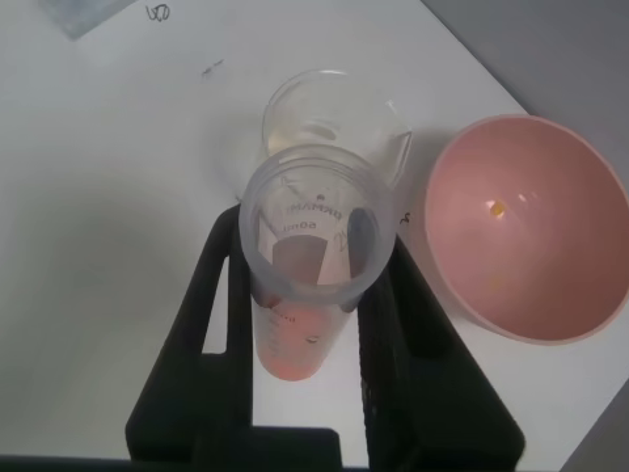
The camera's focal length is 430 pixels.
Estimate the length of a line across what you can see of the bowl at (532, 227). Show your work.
Physical size ≈ 13.6 cm
Opposite edges: (459, 302), (602, 159)
Apparent size = sqrt((602 - 459)^2 + (302 - 159)^2) = 202 px
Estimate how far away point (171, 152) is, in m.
0.318
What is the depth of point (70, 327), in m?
0.284
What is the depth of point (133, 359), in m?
0.286
